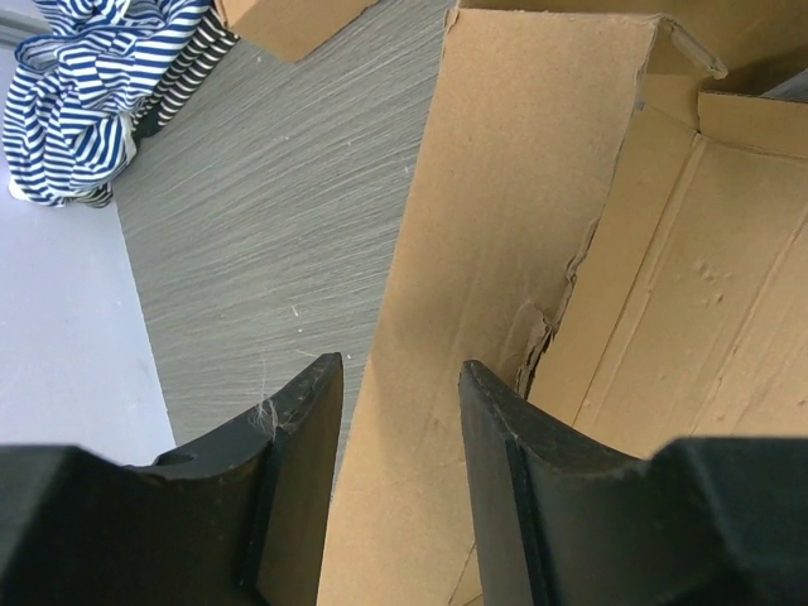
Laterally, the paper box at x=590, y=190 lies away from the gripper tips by 4.8 centimeters right.
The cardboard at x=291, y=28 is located 30.3 centimeters from the end effector's fingertips.
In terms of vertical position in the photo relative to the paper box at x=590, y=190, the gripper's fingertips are further down.
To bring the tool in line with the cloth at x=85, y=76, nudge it left.
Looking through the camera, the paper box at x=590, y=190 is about 12.1 centimeters away.
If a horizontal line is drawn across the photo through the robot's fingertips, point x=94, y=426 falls below it.
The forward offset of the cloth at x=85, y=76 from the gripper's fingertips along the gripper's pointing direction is 31.8 centimeters.
